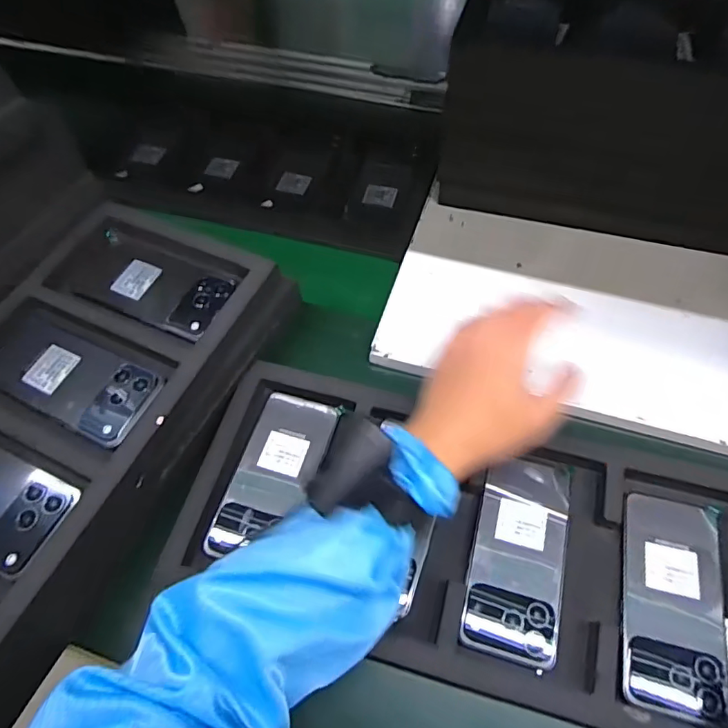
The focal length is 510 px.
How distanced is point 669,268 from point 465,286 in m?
0.23

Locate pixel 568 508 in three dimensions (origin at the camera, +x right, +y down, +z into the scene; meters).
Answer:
(0.182, 0.129, 0.451)

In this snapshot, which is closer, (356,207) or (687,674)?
(687,674)

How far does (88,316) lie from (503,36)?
0.53m

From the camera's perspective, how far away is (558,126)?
22.72 inches

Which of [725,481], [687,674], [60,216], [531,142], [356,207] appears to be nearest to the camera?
[687,674]

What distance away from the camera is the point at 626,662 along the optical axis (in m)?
0.39

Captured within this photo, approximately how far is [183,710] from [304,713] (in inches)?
4.94

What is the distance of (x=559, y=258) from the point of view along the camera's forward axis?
0.59 metres

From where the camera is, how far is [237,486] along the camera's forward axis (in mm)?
469

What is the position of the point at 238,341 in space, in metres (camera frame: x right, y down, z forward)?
(-0.120, -0.022, 0.485)

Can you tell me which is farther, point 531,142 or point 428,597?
point 531,142

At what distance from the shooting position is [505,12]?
538mm

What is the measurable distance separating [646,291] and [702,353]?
88mm

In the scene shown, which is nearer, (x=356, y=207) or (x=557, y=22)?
(x=557, y=22)

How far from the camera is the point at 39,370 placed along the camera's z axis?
47.5 centimetres

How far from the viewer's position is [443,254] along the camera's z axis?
0.61 m

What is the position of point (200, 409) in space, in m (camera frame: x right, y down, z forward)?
(-0.152, 0.042, 0.470)

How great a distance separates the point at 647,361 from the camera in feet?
1.70

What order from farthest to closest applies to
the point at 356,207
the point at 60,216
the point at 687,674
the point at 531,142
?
the point at 356,207
the point at 531,142
the point at 60,216
the point at 687,674

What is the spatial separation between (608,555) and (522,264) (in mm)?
326

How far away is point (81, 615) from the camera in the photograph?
0.41 meters

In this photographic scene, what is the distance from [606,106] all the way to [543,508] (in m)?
0.44
